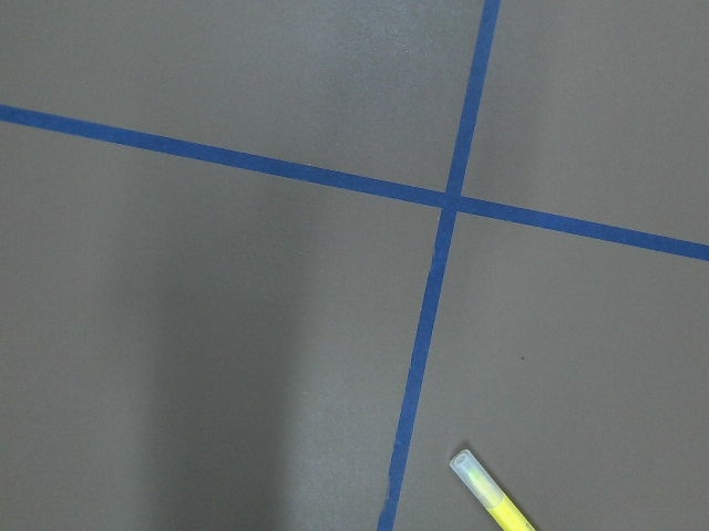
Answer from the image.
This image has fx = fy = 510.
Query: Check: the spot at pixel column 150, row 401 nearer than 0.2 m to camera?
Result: no
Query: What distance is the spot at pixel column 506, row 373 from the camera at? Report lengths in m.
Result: 0.329 m
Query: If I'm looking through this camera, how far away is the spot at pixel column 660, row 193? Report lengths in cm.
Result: 33.0 cm
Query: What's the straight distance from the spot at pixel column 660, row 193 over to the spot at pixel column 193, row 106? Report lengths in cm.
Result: 30.4 cm
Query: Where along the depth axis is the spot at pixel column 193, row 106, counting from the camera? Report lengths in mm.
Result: 322 mm
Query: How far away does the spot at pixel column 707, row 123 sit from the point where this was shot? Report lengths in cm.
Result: 33.0 cm
